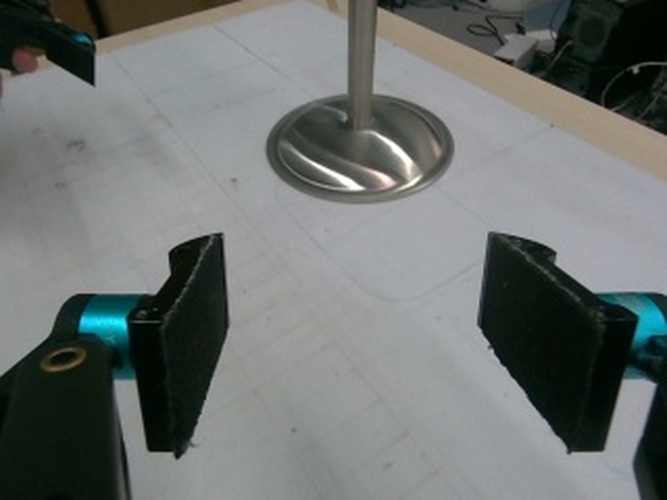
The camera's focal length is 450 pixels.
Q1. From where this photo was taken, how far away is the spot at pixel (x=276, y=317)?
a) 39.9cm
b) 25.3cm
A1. b) 25.3cm

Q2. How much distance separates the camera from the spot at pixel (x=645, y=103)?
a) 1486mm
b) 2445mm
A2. a) 1486mm

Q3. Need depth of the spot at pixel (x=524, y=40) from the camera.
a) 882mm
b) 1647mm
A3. b) 1647mm

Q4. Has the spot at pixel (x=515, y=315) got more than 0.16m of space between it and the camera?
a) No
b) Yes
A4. a) No

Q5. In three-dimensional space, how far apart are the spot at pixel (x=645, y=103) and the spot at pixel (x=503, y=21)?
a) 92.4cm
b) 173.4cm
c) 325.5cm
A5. a) 92.4cm

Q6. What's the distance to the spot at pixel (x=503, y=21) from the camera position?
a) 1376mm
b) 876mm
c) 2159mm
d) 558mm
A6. c) 2159mm

